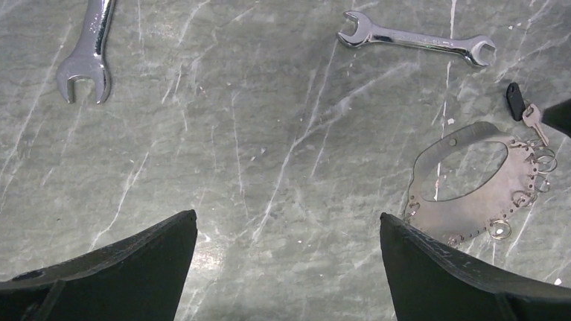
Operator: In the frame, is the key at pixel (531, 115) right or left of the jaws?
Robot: Right.
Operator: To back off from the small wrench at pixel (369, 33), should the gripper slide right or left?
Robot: Left.
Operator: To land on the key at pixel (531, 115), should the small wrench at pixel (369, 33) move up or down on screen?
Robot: Down.
